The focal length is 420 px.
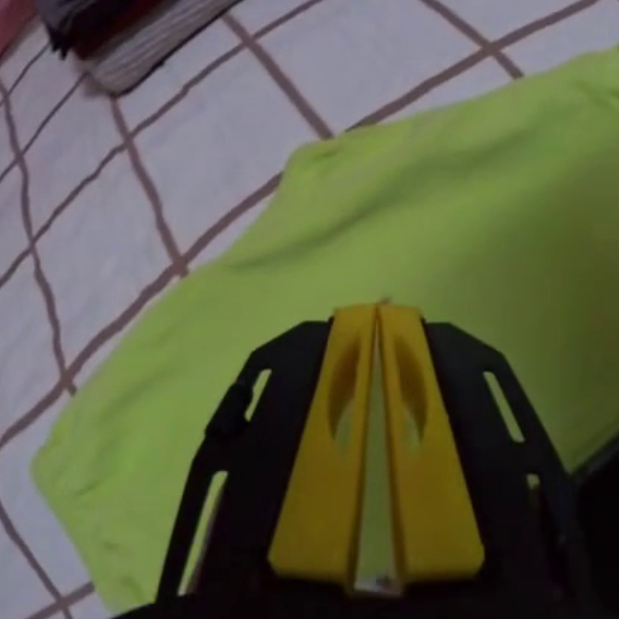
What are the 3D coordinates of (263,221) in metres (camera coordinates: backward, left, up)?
(-0.349, 0.039, 0.074)

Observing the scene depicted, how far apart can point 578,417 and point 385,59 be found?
36.6cm

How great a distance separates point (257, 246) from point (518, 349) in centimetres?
21.8

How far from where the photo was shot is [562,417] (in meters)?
0.267

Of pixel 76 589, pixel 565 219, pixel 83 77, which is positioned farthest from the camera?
pixel 83 77

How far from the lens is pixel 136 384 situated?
335 mm

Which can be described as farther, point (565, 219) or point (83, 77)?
point (83, 77)

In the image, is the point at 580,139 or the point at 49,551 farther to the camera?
the point at 49,551

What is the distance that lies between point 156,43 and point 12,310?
37.3cm

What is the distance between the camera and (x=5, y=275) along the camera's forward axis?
0.492m

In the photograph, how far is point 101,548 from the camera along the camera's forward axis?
328mm

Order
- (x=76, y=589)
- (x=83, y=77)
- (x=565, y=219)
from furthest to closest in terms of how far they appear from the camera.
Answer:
(x=83, y=77), (x=76, y=589), (x=565, y=219)

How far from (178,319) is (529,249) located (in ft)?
0.945

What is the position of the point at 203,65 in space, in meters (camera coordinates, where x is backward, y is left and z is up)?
(-0.447, 0.132, 0.286)

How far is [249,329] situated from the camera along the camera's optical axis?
332 mm

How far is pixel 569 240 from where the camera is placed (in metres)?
0.284

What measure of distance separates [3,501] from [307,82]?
0.595 m

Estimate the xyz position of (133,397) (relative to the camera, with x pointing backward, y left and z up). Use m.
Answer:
(-0.332, 0.147, -0.072)

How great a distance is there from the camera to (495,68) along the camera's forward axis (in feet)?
1.094

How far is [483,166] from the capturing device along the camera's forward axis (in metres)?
0.309

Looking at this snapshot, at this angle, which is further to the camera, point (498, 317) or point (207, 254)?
point (207, 254)

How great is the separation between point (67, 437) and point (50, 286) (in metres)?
0.202

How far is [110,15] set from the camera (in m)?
0.379
